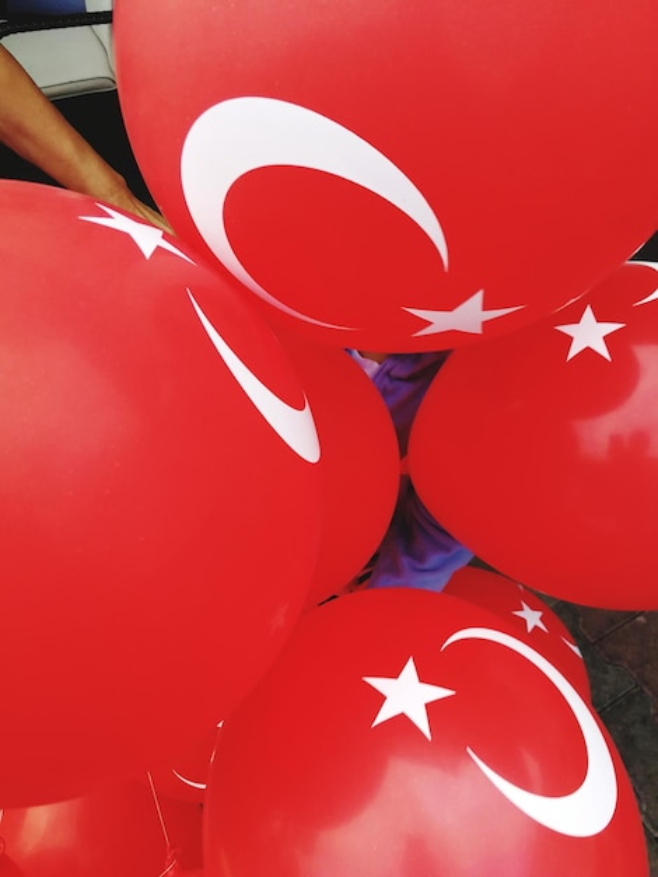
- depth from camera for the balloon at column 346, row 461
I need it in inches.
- about 29.4 in
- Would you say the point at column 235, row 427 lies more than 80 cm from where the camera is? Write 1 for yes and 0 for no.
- 0
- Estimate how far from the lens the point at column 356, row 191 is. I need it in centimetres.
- about 57.3 cm
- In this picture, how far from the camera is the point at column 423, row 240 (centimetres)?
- about 58.3 cm
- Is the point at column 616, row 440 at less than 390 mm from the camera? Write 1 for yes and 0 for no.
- 0
